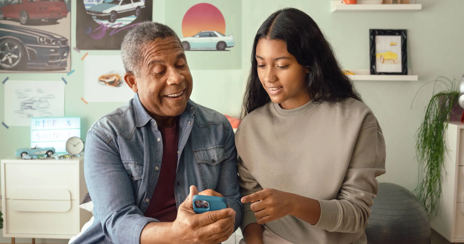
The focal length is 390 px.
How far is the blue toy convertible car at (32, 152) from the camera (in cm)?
289.8
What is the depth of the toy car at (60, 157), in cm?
289.3
